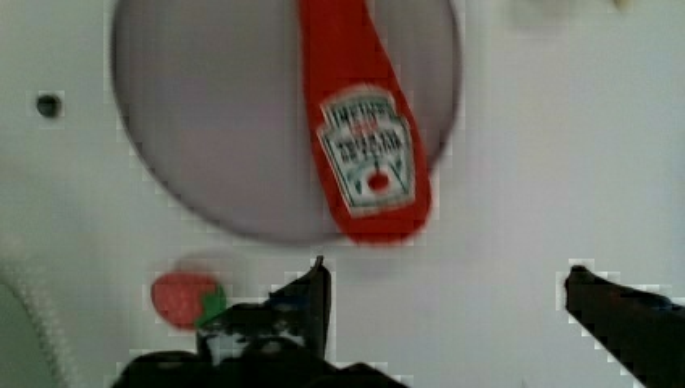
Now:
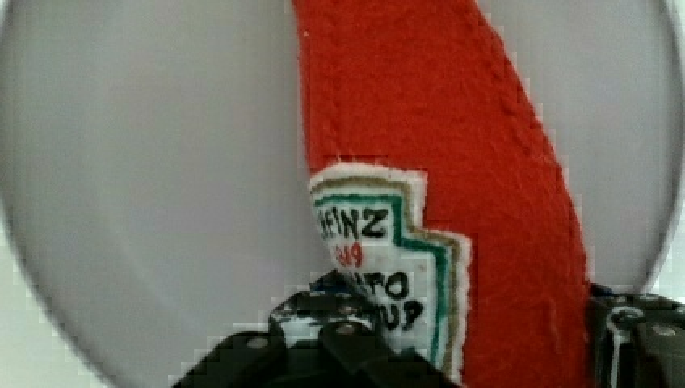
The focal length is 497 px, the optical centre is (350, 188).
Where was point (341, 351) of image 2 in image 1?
on the gripper
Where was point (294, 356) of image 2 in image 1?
on the gripper
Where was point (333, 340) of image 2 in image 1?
on the gripper
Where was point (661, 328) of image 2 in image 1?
on the gripper
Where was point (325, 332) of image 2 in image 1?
on the gripper
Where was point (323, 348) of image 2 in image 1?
on the gripper
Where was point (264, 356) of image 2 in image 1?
on the gripper
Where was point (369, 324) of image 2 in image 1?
on the gripper
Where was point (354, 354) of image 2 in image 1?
on the gripper
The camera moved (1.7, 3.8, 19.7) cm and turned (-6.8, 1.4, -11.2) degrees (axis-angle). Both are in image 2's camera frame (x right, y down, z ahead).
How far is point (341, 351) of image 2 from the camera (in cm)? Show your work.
Match in image 1: it moves with the camera, so can't triangulate
Estimated depth ≈ 10.0 cm
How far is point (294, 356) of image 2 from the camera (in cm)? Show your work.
Match in image 1: it moves with the camera, so can't triangulate
Estimated depth ≈ 10.6 cm
